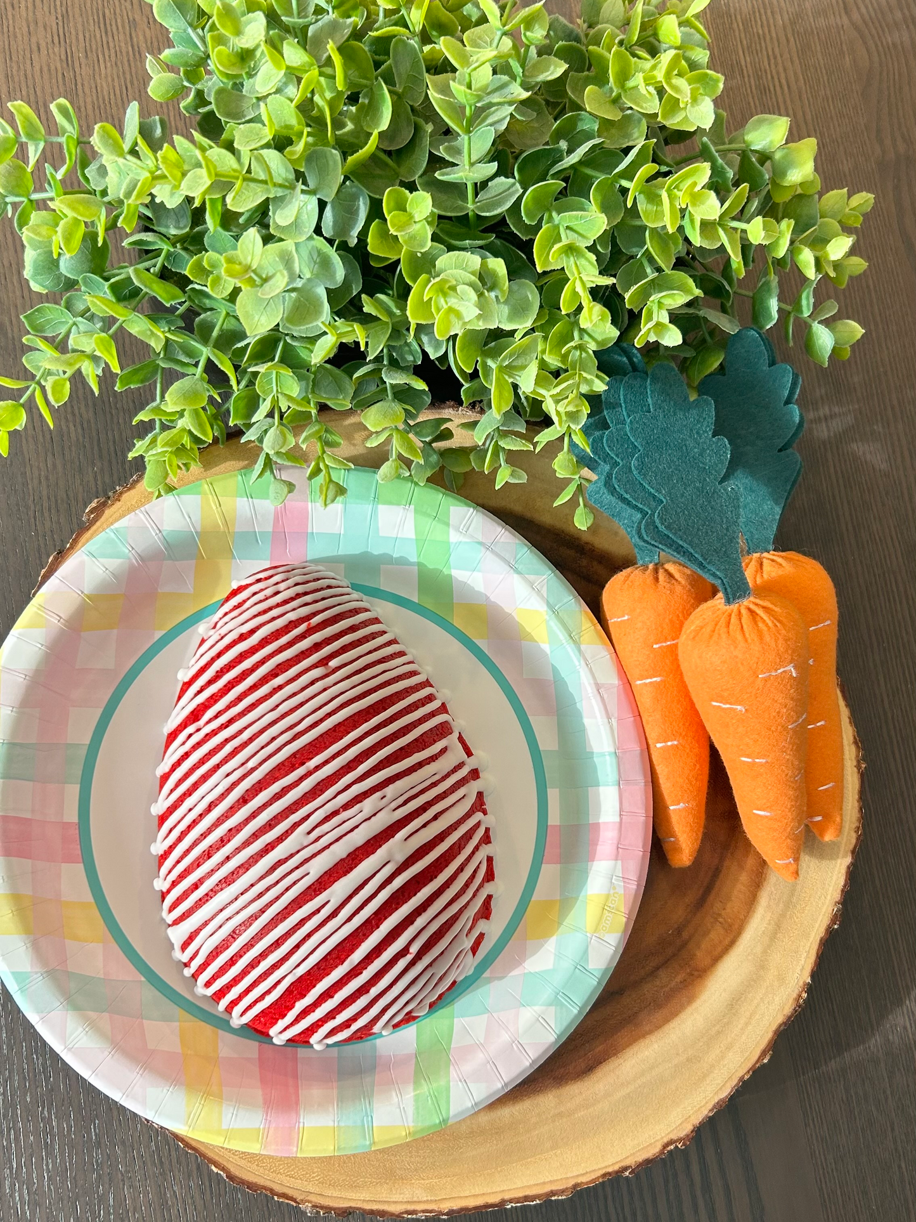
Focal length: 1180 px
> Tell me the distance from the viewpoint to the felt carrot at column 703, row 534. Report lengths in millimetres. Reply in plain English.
I'd say 395 millimeters.
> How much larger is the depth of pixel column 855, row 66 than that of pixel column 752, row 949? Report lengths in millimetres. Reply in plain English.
That's about 82 millimeters.
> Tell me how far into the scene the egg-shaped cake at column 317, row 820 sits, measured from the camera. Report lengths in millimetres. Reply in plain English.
It's 379 millimeters away.
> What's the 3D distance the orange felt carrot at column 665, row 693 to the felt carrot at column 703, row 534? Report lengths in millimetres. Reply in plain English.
The distance is about 59 millimeters.
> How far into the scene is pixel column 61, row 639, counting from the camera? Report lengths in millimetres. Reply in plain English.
418 millimeters.
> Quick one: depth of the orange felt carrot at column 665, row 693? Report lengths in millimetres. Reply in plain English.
Its depth is about 415 millimeters.
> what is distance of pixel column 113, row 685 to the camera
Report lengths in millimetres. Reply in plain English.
I'd estimate 427 millimeters.
